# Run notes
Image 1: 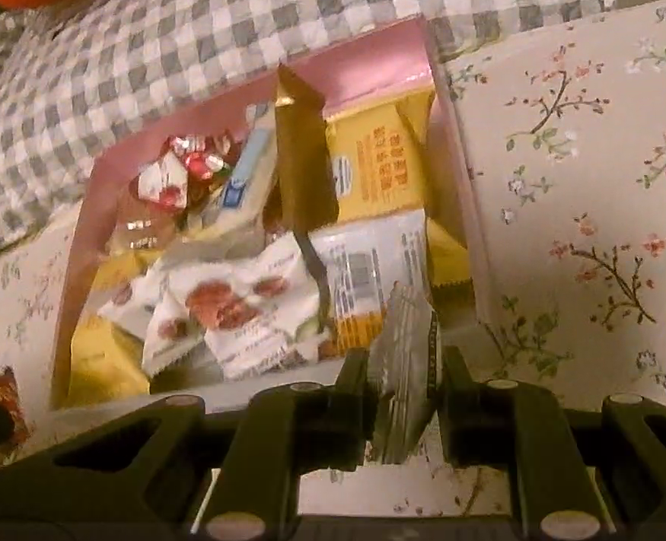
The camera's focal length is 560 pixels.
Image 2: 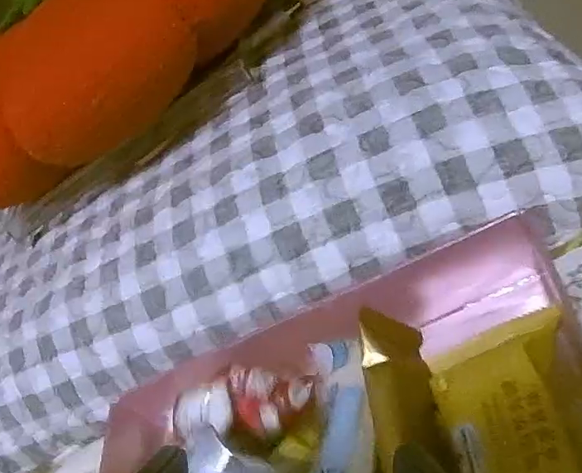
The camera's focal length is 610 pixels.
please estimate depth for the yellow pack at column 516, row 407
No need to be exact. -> 20 cm
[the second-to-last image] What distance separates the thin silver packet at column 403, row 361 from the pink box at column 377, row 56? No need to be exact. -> 25 cm
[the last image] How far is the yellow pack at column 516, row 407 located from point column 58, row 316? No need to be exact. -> 30 cm
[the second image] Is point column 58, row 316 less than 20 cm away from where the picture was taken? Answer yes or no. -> no
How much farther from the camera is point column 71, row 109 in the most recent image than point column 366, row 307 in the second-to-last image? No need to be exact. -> 14 cm
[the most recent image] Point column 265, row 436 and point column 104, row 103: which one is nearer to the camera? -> point column 265, row 436
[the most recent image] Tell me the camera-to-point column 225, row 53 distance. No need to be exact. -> 44 cm
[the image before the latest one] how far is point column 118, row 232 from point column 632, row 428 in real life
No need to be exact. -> 30 cm
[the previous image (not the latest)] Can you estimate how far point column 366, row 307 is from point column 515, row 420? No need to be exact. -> 16 cm
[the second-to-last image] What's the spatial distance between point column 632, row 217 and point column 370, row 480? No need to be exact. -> 17 cm
